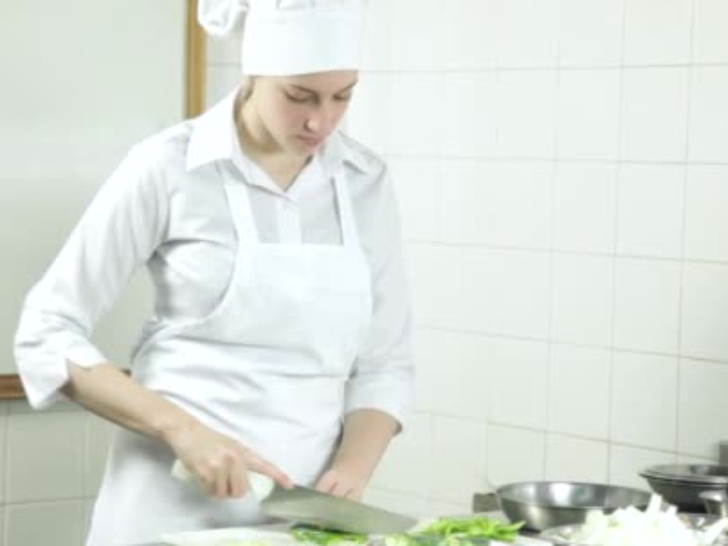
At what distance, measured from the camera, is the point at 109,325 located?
3659 mm

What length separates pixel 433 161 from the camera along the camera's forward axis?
348 centimetres

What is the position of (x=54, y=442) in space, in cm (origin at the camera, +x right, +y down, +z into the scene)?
(-67, 37, 362)

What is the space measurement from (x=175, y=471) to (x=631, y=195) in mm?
1127

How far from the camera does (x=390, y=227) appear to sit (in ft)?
8.75

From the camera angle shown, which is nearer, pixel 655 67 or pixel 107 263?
pixel 107 263

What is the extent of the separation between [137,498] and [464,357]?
1082mm

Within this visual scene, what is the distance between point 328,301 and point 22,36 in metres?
1.29

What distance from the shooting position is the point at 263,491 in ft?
7.28

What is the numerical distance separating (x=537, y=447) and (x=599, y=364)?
231 millimetres

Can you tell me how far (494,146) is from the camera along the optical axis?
11.0ft

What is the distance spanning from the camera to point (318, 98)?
2430 mm

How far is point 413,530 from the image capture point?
2102mm

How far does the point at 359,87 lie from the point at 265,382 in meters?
1.31

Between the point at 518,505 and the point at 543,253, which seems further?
the point at 543,253

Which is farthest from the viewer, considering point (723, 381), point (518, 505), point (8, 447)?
point (8, 447)

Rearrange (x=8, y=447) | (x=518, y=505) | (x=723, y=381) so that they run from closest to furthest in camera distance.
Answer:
(x=518, y=505) → (x=723, y=381) → (x=8, y=447)

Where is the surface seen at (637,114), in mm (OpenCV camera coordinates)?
(497, -289, 3060)

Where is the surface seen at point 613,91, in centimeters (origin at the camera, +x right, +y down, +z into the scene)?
(46, -34, 310)

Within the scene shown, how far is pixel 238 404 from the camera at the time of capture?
2.50 meters

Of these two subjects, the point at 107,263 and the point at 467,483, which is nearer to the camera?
the point at 107,263

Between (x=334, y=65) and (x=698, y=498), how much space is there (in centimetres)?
82

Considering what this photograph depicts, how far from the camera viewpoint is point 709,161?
2.94 meters
